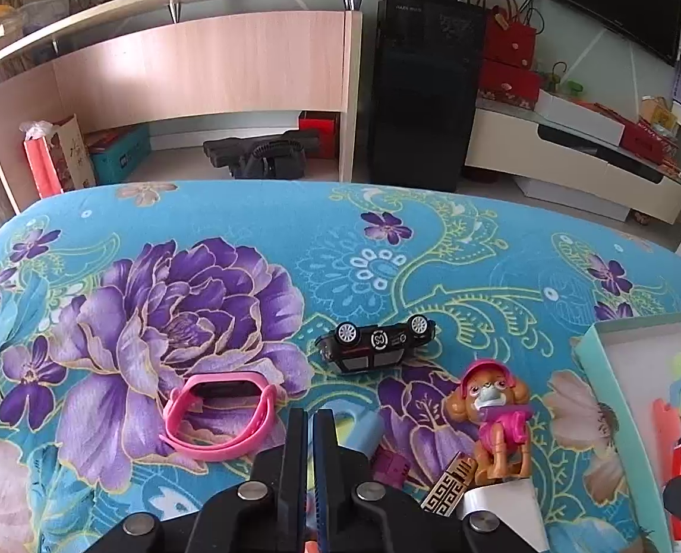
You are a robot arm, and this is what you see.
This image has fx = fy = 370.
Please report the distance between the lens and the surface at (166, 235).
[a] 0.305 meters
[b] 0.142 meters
[a] 0.305 meters
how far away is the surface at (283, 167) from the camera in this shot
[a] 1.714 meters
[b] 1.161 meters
[b] 1.161 meters
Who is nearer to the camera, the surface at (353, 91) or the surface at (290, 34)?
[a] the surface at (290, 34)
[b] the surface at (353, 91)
[b] the surface at (353, 91)
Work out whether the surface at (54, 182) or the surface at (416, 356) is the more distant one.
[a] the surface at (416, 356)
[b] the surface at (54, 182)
[b] the surface at (54, 182)
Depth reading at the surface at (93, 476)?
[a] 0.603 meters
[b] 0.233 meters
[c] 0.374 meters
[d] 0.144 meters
[d] 0.144 meters
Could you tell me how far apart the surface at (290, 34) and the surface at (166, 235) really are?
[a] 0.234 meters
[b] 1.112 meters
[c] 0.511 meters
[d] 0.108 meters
[b] 1.112 meters
